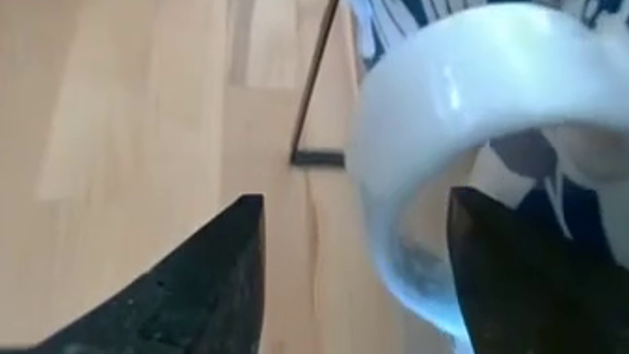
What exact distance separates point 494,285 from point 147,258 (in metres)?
0.237

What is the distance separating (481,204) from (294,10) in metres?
0.328

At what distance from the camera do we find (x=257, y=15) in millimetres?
396

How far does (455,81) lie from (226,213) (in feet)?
0.156

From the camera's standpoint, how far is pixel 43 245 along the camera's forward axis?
0.960 ft

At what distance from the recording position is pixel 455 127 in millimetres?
65

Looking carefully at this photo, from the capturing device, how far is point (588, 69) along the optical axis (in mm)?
66

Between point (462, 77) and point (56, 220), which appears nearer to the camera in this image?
point (462, 77)

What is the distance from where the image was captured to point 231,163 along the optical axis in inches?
13.15

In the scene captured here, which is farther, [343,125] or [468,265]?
[343,125]

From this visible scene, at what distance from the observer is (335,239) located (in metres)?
0.320

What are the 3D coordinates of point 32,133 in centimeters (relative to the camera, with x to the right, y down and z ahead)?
(-15.3, -2.4, 32.3)

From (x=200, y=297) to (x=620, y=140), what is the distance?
52 millimetres

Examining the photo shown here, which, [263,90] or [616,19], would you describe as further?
[263,90]

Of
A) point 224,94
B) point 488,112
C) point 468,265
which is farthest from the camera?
point 224,94

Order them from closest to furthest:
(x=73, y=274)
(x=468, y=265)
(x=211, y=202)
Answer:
(x=468, y=265) < (x=73, y=274) < (x=211, y=202)

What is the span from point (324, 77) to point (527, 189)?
292 mm

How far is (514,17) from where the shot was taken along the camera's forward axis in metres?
0.067

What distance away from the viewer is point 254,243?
93 mm

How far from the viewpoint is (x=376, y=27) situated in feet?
0.520

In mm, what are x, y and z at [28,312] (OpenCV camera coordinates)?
(-129, 61, 276)

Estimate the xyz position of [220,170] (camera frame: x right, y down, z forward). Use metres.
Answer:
(-0.051, -0.004, 0.331)

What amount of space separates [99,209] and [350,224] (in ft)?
0.426
